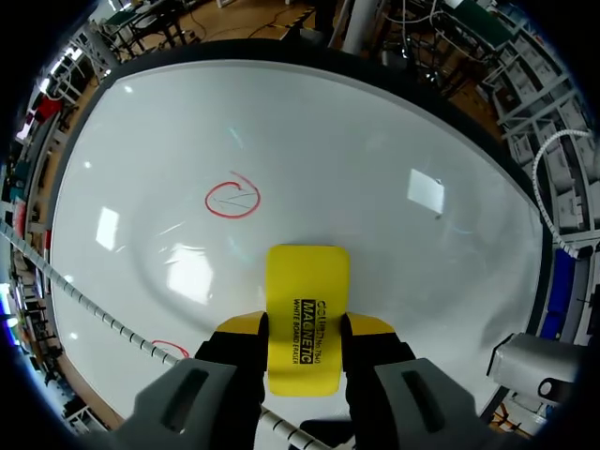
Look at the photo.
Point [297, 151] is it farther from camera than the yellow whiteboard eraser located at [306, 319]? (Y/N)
Y
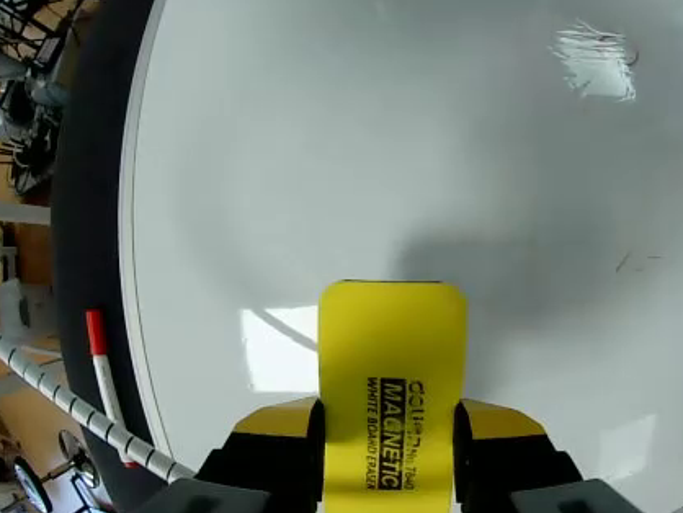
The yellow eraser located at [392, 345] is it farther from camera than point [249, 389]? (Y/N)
N
